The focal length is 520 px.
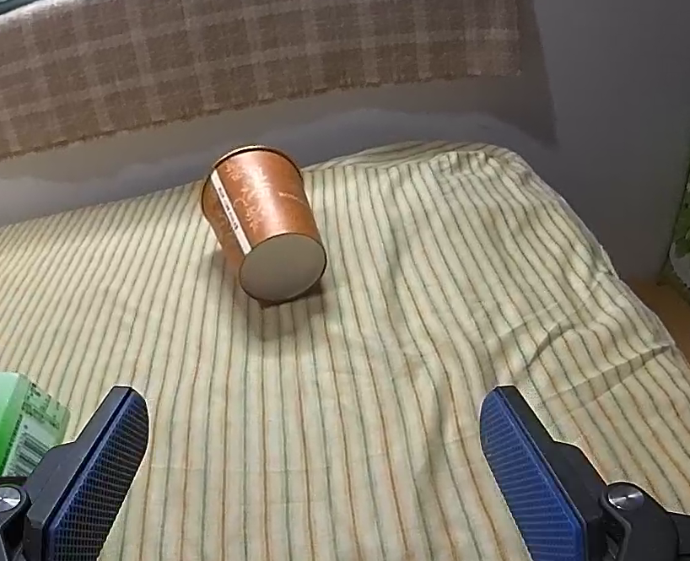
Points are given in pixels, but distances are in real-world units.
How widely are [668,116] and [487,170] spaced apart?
0.316 metres

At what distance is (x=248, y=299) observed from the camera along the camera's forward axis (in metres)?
0.310

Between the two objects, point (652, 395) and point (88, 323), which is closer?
point (652, 395)

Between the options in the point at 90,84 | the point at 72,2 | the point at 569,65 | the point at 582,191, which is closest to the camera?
the point at 72,2

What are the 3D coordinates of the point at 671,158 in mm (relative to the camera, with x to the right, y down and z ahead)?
(418, -149, 555)

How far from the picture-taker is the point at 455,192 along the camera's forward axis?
1.221 ft

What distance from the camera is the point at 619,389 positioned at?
22.6 cm

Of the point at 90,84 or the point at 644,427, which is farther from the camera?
the point at 90,84

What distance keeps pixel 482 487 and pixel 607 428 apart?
0.220 feet

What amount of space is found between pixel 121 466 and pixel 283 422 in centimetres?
13.8

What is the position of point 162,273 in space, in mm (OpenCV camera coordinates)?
(-123, -4, 336)

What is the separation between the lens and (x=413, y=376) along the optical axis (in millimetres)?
247

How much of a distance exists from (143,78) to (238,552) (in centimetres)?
36.6

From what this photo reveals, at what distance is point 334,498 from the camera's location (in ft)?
0.655

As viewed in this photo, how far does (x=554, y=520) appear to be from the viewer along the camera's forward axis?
0.078 metres

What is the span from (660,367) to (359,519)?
0.170 meters

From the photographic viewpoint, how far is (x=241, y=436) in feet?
0.748

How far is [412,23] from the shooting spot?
1.324 feet

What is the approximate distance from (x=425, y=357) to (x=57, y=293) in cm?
25.3

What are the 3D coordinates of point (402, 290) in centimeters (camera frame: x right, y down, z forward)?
(3.4, 0.6, 30.2)

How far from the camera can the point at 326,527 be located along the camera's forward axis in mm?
189

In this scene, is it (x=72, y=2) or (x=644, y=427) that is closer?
(x=644, y=427)

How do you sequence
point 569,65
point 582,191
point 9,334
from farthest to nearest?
point 582,191, point 569,65, point 9,334
